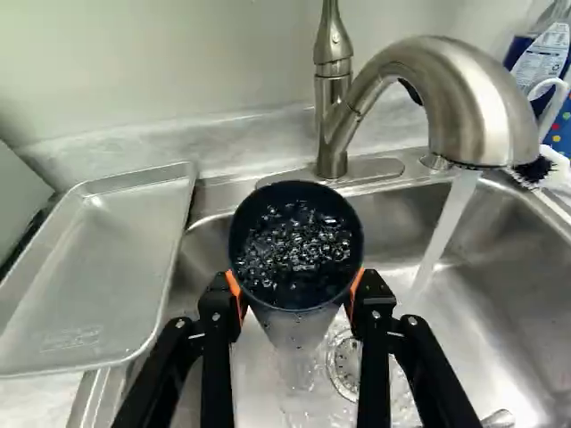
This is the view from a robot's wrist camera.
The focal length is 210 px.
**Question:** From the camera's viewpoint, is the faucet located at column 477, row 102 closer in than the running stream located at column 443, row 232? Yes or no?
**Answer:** Yes.

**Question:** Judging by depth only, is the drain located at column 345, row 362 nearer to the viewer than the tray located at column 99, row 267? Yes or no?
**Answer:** No.

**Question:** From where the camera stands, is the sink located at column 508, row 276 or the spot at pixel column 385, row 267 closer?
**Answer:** sink located at column 508, row 276

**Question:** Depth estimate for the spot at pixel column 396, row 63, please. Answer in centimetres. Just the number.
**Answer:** 14.6

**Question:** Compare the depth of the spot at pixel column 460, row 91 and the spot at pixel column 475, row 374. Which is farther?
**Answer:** spot at pixel column 475, row 374

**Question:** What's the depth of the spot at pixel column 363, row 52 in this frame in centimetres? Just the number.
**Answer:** 33.5

